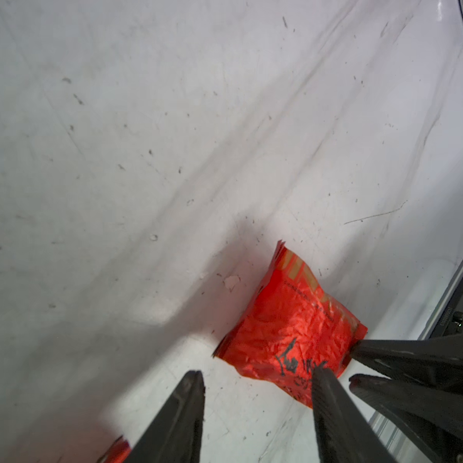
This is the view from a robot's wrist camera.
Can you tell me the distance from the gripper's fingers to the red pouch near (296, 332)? around 3.6 cm
